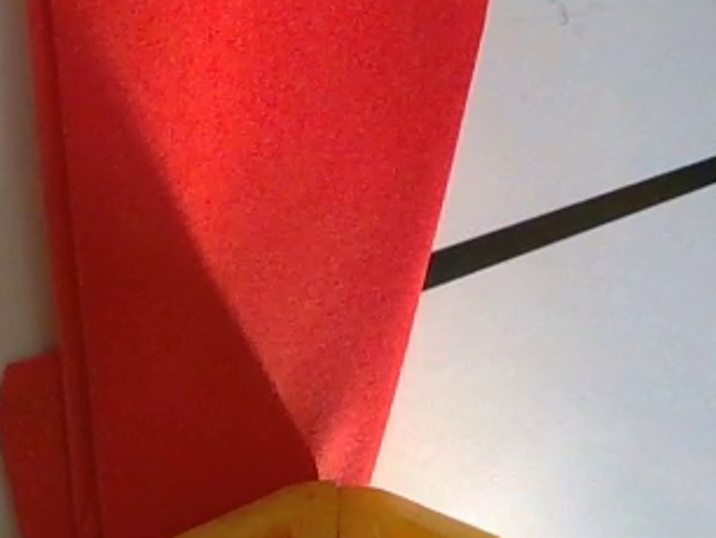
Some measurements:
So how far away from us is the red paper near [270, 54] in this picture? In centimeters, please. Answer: roughly 8.1 centimeters
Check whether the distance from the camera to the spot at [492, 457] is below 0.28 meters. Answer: yes
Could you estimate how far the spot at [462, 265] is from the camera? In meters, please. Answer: roughly 0.106 meters
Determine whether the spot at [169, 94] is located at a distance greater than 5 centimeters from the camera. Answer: yes
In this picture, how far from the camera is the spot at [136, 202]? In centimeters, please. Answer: roughly 7.6 centimeters
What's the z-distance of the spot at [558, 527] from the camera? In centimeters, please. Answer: roughly 12.4 centimeters
